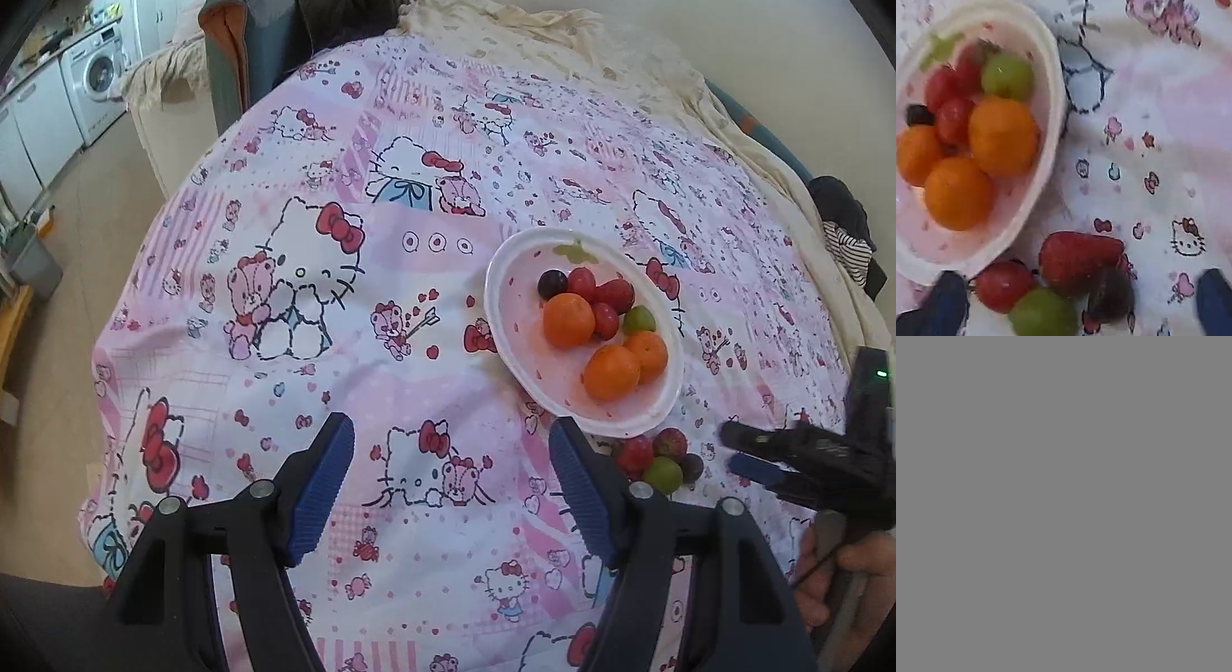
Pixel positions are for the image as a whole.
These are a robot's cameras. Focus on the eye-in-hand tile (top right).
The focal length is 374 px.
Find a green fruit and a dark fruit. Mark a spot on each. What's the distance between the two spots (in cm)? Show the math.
Green fruit: pixel (1043, 318), depth ≈ 16.3 cm
Dark fruit: pixel (1112, 296), depth ≈ 15.3 cm
Offset in the image plane ≈ 3.4 cm
Depth offset = 16.3 − 15.3 = 1.0 cm
Distance = √(offset in the image plane² + depth offset²) = √(3.4² + 1.0²) = 3.5 cm
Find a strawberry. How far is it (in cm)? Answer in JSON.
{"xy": [1078, 260], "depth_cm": 16.5}
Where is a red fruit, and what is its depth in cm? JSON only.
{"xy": [1004, 285], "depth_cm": 18.5}
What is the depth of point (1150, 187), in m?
0.167
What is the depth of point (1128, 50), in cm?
18.4
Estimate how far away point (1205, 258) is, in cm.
14.4
